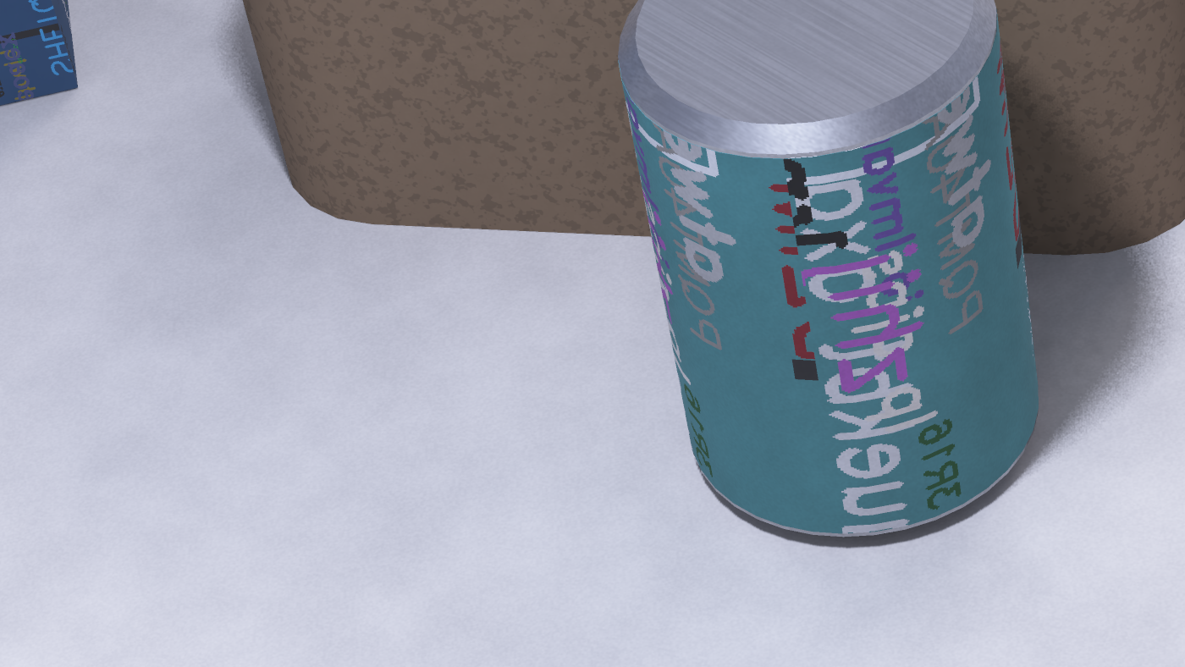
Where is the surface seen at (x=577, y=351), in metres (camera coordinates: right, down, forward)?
(-0.003, 0.004, 0.875)

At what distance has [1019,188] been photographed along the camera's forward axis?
2.835ft

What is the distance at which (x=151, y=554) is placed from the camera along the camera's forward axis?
2.783 feet

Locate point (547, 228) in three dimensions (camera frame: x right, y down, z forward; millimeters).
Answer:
(-10, -24, 907)

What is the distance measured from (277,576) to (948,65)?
0.188 m

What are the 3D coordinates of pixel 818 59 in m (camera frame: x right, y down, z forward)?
(0.043, -0.052, 0.760)

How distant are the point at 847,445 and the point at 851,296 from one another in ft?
0.130

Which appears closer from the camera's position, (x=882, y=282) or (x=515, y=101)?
(x=882, y=282)

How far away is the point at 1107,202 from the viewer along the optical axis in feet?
2.833

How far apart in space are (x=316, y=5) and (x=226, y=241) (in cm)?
7.2

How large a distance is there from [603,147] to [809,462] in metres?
0.115

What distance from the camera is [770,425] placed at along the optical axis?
799 millimetres

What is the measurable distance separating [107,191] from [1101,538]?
268 millimetres

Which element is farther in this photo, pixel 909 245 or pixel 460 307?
pixel 460 307

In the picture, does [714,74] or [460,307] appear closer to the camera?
[714,74]

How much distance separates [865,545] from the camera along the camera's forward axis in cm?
81.7

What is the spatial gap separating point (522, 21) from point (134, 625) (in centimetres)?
15.5

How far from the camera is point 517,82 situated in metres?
0.878

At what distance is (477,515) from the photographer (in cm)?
84.2

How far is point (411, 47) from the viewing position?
2.884ft

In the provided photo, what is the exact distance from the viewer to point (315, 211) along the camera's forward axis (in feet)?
3.038
